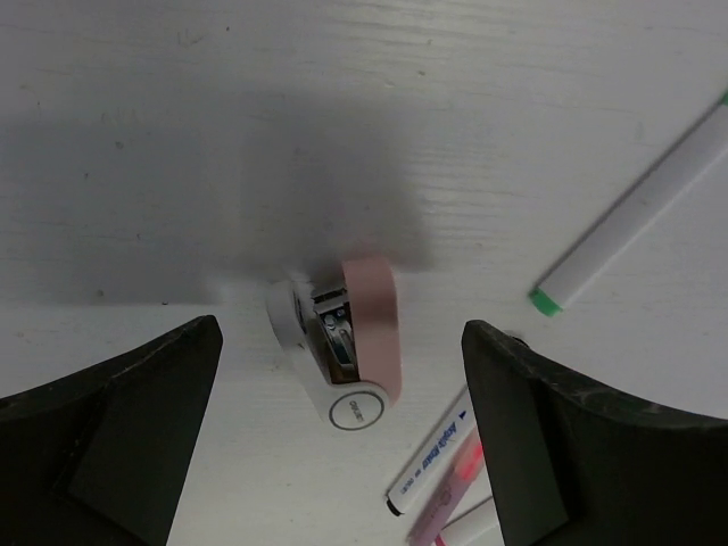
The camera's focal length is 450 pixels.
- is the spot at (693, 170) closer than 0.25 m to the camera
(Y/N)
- Y
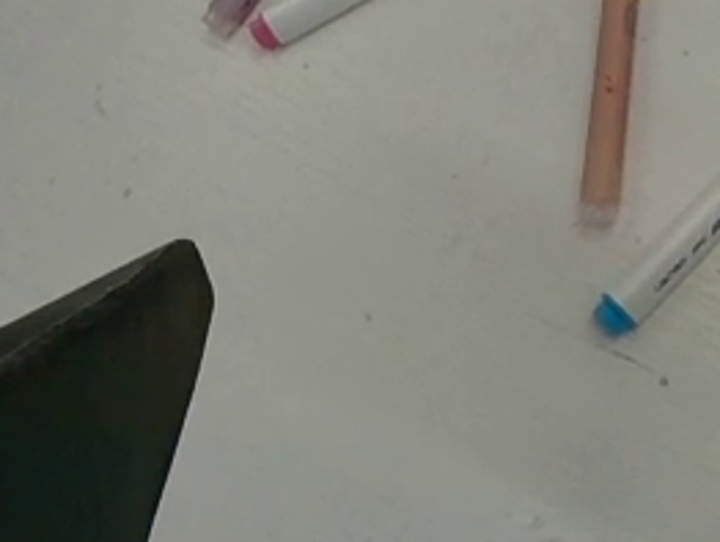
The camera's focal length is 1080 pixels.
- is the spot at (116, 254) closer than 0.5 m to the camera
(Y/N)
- Y
